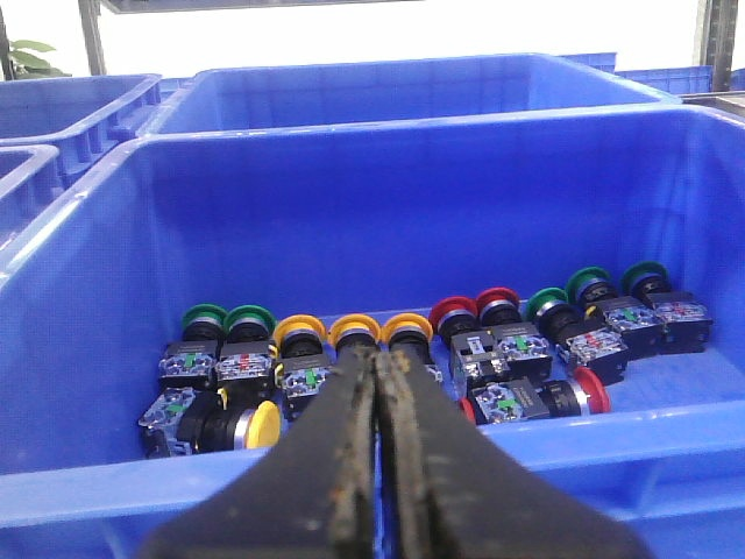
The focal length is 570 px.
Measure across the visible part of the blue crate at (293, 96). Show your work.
Actual size ≈ 42.7 cm
Opposite edges: (168, 103), (612, 76)
Apparent size = √((612 - 168)² + (103 - 76)²) = 445 px
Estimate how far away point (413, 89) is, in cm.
73.0
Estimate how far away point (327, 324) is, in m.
0.465
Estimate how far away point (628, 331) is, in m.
0.403
